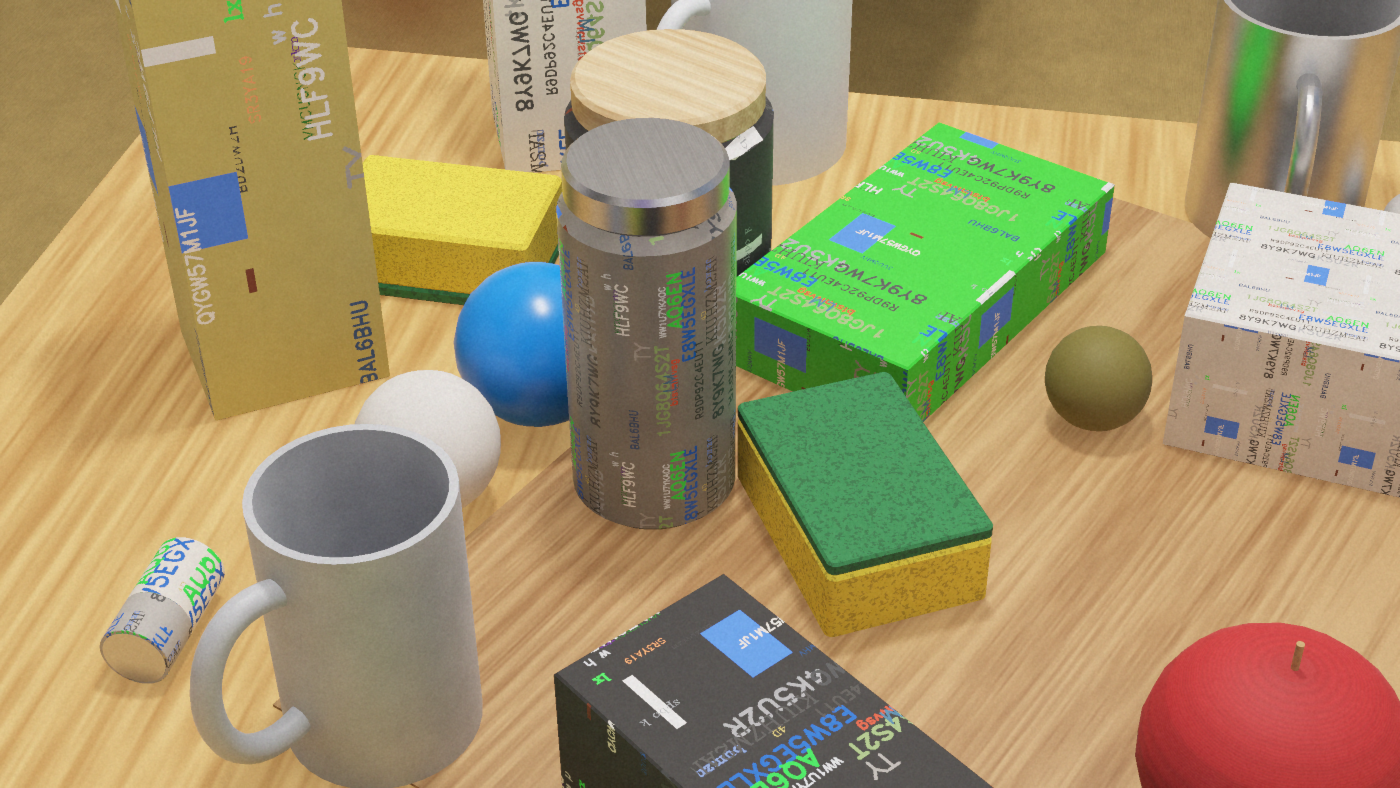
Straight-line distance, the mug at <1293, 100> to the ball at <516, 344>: 36 cm.
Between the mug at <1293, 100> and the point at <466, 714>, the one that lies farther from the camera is the mug at <1293, 100>.
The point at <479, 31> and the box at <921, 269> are 175 cm apart.
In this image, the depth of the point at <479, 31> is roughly 251 cm.
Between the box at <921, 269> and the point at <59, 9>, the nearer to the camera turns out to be the box at <921, 269>.
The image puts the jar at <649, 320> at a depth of 71 cm.
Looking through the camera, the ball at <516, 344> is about 78 cm away.
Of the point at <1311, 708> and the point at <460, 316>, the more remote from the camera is the point at <460, 316>.
